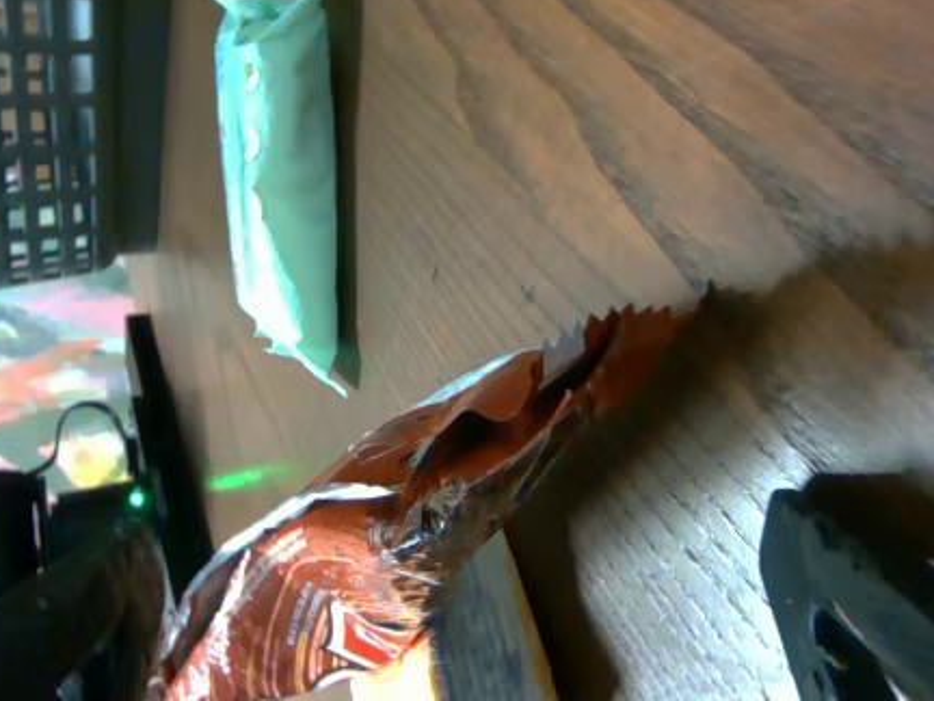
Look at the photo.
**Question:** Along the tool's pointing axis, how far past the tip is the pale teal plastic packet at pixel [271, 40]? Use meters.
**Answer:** The along-axis distance from the fingertips to the pale teal plastic packet at pixel [271, 40] works out to 0.143 meters.

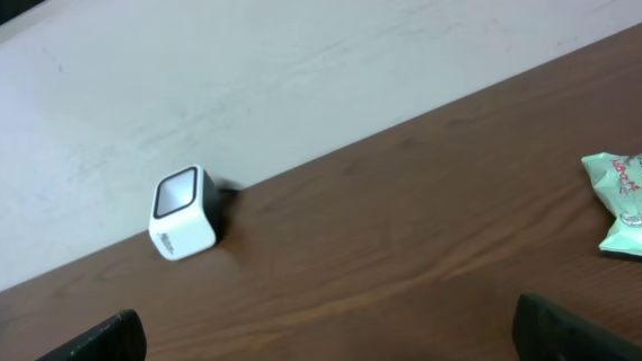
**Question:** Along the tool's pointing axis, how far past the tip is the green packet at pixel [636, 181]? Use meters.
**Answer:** The along-axis distance from the fingertips to the green packet at pixel [636, 181] works out to 0.187 meters.

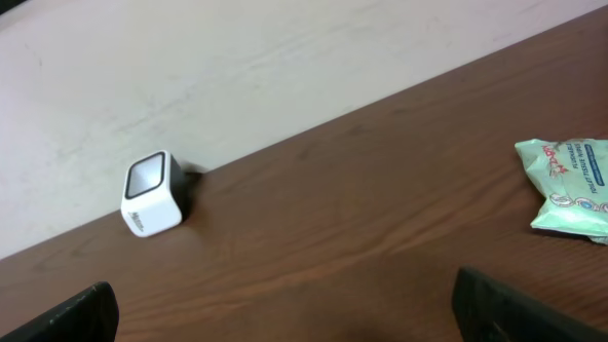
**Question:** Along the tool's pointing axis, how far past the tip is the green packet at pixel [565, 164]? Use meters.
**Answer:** The along-axis distance from the fingertips to the green packet at pixel [565, 164] works out to 0.186 meters.

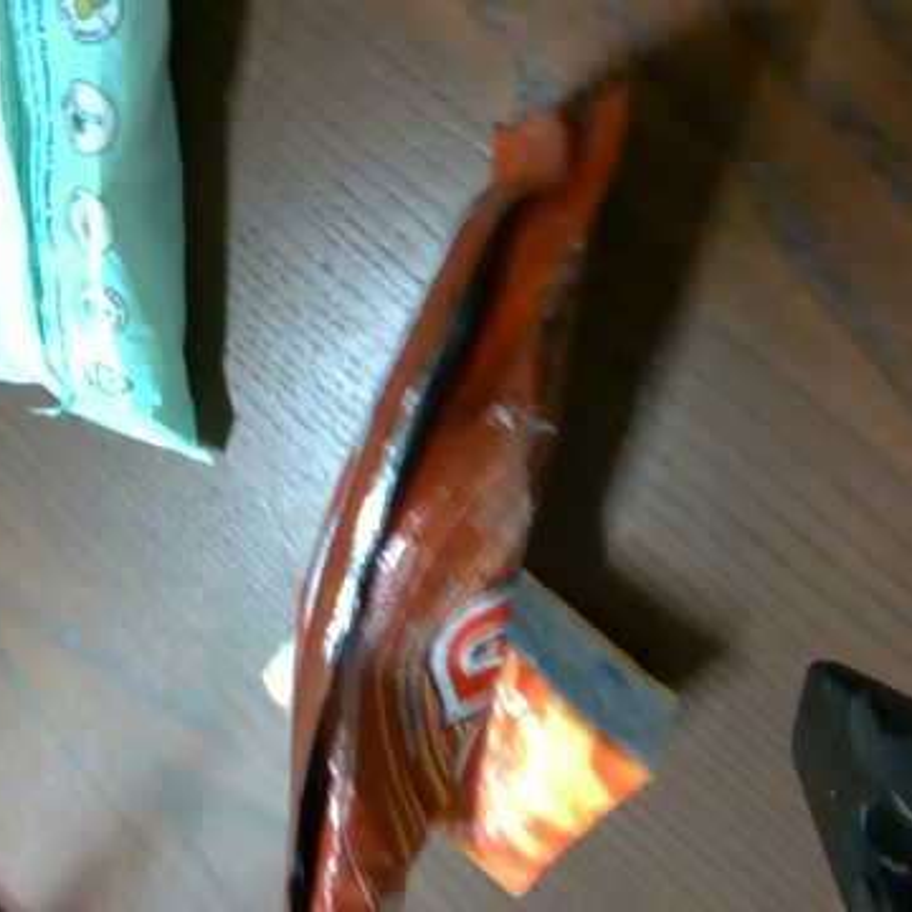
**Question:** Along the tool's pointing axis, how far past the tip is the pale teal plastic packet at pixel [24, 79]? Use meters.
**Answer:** The along-axis distance from the fingertips to the pale teal plastic packet at pixel [24, 79] works out to 0.098 meters.

